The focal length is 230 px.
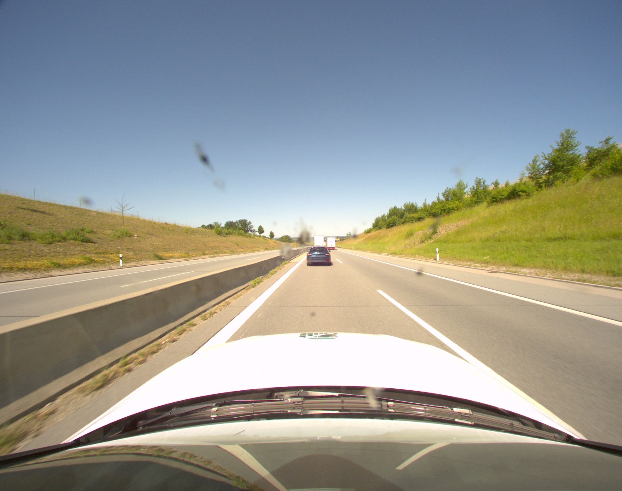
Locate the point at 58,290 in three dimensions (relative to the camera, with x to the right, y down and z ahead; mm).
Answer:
(-10332, 1840, 9348)

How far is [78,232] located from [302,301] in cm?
2795

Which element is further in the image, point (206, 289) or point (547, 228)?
point (547, 228)

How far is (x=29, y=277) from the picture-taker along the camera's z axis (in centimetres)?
1344

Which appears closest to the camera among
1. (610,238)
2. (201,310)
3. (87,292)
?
(201,310)

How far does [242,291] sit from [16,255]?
1944 centimetres

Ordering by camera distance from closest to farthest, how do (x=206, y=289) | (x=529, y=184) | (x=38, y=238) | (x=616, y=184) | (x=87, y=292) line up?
(x=206, y=289), (x=87, y=292), (x=616, y=184), (x=38, y=238), (x=529, y=184)

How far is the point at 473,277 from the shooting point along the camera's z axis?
414 inches

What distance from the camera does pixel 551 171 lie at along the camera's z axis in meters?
23.1

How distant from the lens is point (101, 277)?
13240mm

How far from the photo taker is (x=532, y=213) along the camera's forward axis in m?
19.0

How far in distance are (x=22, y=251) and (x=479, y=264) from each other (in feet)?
103

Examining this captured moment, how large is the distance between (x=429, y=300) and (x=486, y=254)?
544 inches

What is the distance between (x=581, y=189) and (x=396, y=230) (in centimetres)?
3494

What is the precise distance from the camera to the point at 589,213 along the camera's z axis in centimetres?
1374

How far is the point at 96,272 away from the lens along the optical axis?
16.5 m

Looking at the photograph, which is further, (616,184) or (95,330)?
(616,184)

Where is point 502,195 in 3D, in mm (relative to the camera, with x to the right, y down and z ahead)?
(22047, -5646, 27462)

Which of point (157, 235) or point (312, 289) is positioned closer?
point (312, 289)

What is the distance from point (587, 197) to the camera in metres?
15.8

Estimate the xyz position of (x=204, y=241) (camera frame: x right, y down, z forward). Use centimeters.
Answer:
(-2244, -45, 4713)

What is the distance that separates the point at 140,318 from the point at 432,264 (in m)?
18.6

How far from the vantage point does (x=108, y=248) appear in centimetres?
2283
